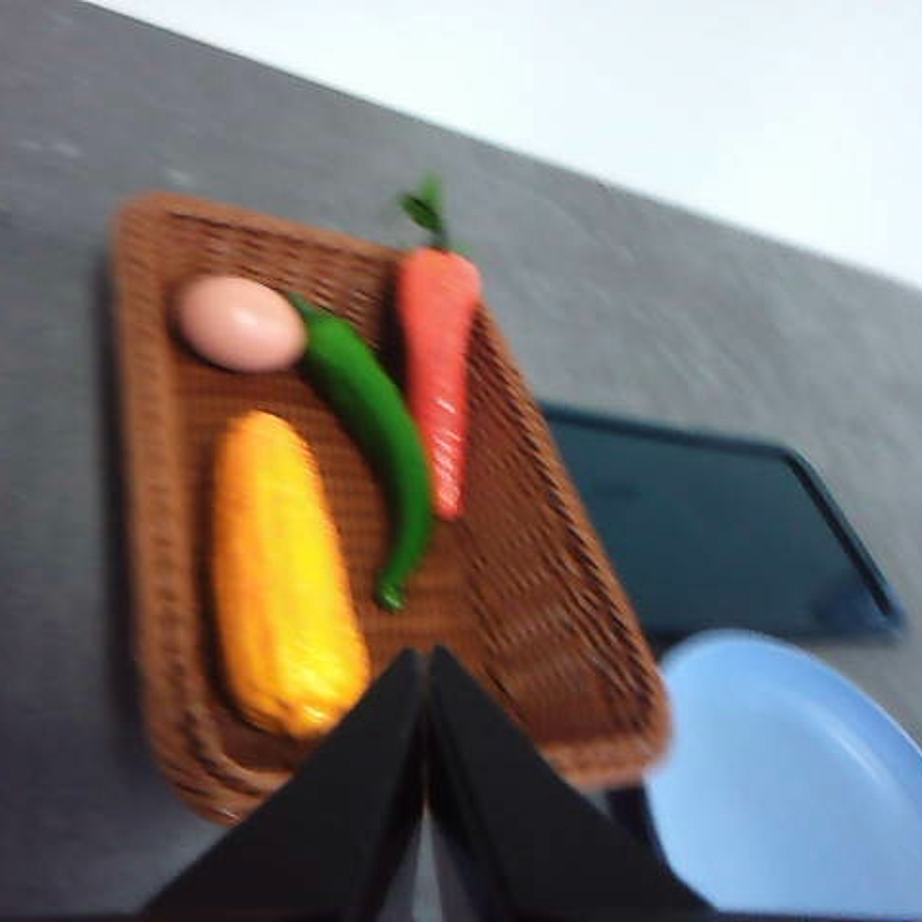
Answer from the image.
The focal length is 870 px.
Sliding the red-orange carrot over to the glossy orange-yellow bumpy corn cob would move it in the image in this vertical direction: down.
Toward the glossy orange-yellow bumpy corn cob, the long green pepper must move in the image in this vertical direction: down.
On the horizontal axis of the image, the gripper is positioned relative to the glossy orange-yellow bumpy corn cob on the right.
The glossy orange-yellow bumpy corn cob, when compared with the red-orange carrot in the photo, sits on the left.
Direction to move the gripper sideways, toward the long green pepper: left.
